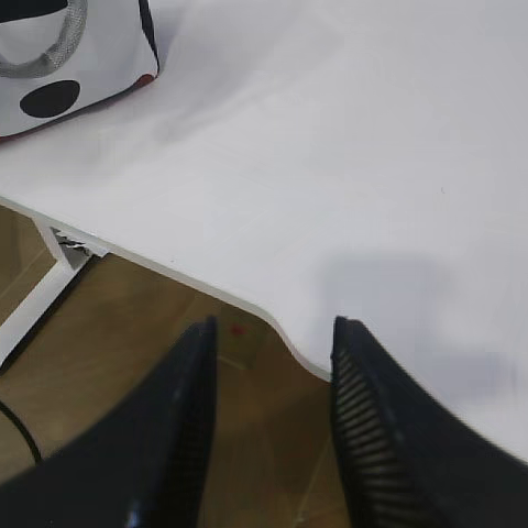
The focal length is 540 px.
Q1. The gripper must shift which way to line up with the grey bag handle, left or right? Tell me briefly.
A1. Confirmed: left.

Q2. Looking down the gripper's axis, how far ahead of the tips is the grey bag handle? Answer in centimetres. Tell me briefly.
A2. The grey bag handle: 35.9 centimetres.

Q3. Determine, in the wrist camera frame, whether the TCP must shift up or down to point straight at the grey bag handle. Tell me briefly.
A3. Up from the camera's view.

